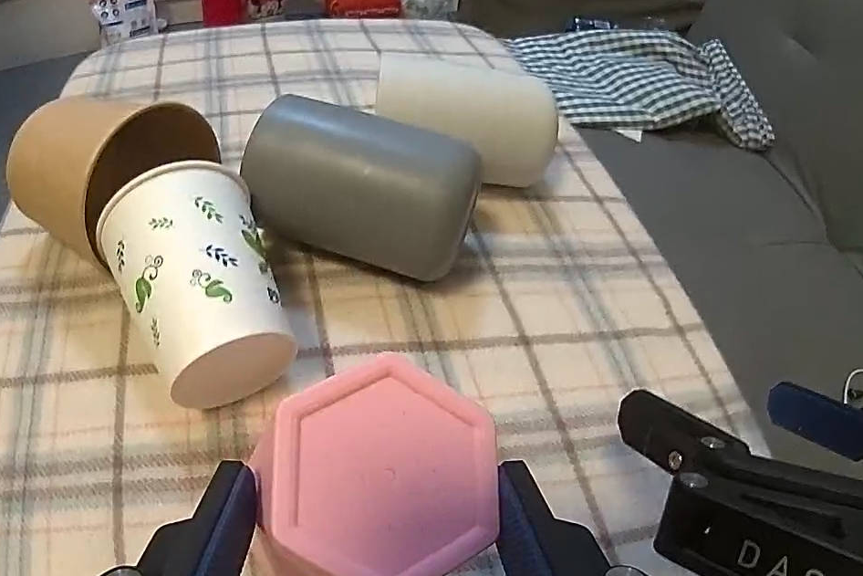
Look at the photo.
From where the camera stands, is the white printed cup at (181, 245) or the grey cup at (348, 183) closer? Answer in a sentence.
Between the white printed cup at (181, 245) and the grey cup at (348, 183), the one that comes first in depth is the white printed cup.
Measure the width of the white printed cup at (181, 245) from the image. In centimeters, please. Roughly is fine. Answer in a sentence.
The breadth of the white printed cup at (181, 245) is about 6 centimeters.
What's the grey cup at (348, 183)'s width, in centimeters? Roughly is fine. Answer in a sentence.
In reality, the grey cup at (348, 183) is 7 centimeters wide.
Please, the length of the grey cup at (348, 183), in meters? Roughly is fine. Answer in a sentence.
In real life, the grey cup at (348, 183) is about 0.11 meters long.
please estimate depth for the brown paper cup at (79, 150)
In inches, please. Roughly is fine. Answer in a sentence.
Measured from the camera, the brown paper cup at (79, 150) is 8 inches away.
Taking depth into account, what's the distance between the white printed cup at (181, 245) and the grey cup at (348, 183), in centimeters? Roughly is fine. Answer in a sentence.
The white printed cup at (181, 245) and the grey cup at (348, 183) are 8 centimeters apart.
